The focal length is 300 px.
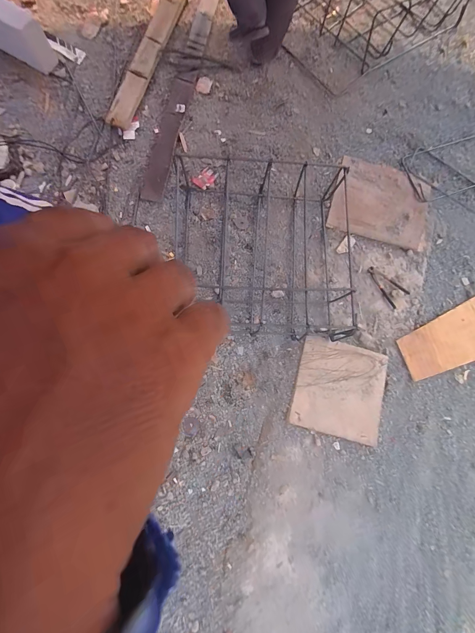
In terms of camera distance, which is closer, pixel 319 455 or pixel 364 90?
pixel 319 455

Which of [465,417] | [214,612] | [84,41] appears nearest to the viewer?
[214,612]

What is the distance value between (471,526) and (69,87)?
2.676 metres

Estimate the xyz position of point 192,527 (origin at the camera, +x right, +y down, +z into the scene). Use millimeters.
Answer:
(-183, 861, 1217)

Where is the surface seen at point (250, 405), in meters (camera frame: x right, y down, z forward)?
(0.057, 0.385, 1.293)

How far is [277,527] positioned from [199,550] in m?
0.329

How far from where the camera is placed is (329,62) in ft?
5.375

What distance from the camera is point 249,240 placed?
1424mm

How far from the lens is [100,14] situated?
154.4 centimetres

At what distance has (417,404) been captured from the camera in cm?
133.0

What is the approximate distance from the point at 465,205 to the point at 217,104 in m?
1.376

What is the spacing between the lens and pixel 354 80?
160.3cm

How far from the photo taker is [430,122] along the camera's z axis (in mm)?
1597

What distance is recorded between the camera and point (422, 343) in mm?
1374

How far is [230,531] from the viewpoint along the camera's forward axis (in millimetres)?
1221

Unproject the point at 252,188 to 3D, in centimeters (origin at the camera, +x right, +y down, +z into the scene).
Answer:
(7.1, -62.9, 146.6)

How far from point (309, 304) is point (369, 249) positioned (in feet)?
1.332

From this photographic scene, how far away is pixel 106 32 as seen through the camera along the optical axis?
1529mm

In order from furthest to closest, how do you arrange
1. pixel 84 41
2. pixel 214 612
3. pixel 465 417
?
pixel 84 41, pixel 465 417, pixel 214 612

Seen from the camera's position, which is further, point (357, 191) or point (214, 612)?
point (357, 191)

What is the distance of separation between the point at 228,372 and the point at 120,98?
139.9 centimetres

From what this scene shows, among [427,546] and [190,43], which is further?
[190,43]

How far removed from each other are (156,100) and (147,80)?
0.279 ft
